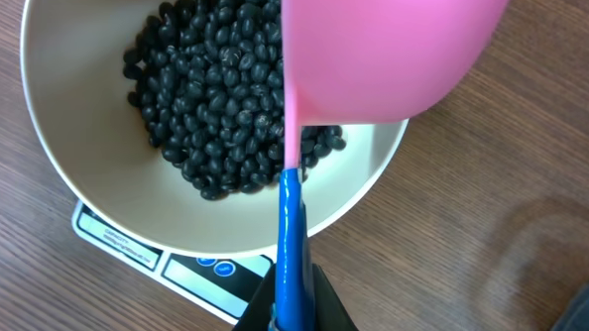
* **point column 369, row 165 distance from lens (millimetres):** 139
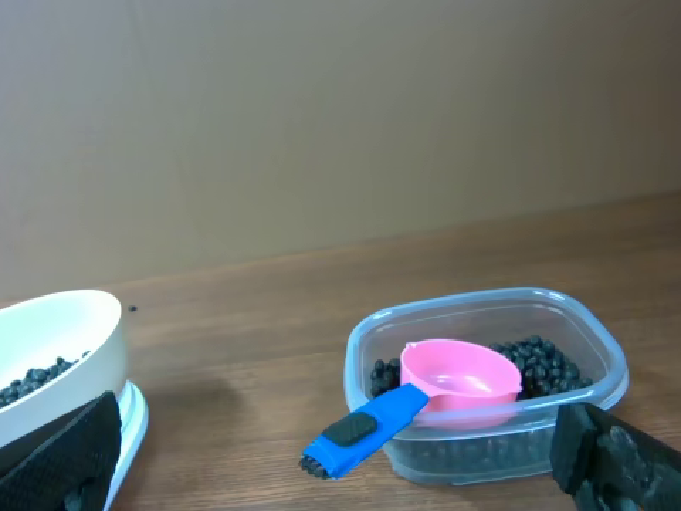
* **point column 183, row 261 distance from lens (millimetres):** 648
